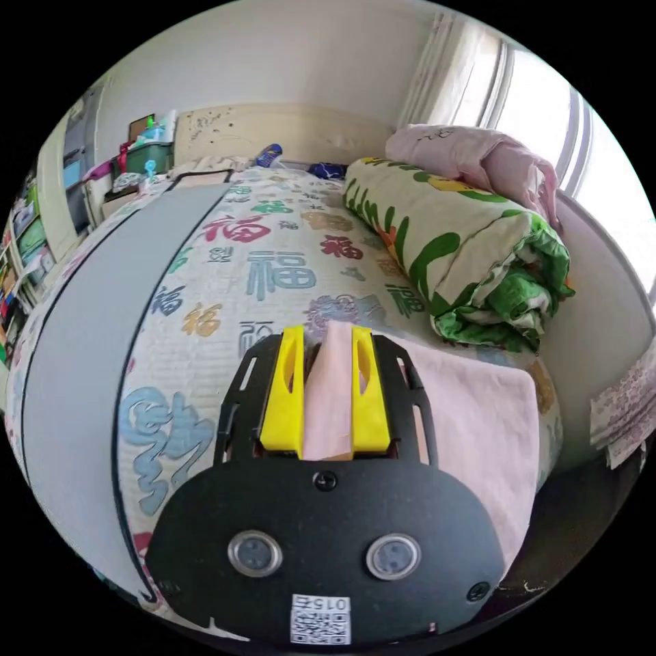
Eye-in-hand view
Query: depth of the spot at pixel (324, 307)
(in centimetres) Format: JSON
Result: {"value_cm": 55.1}
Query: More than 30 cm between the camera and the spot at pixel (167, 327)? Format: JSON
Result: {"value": true}
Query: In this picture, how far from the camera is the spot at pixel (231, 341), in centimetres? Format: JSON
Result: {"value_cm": 42.6}
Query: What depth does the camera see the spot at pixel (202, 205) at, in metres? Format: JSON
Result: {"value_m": 0.880}
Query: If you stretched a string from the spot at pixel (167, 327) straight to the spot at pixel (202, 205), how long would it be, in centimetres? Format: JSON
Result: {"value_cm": 96.4}
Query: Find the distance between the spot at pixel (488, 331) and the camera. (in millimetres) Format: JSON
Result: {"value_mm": 581}
